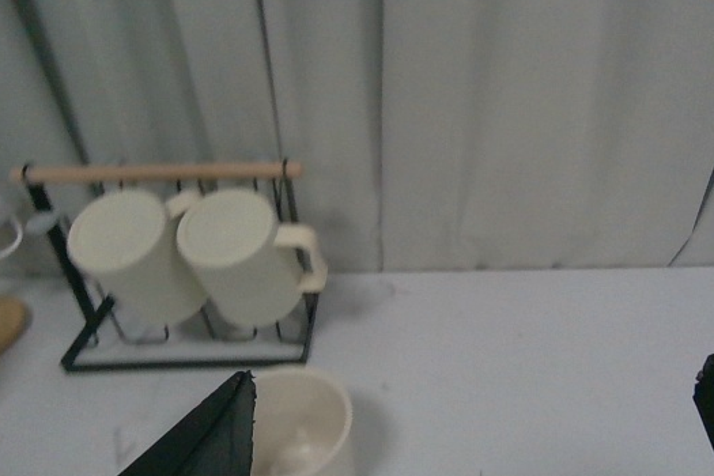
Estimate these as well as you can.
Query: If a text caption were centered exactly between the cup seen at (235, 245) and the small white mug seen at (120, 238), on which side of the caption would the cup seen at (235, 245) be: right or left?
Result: right
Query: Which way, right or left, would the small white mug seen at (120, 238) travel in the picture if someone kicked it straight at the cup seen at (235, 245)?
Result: right
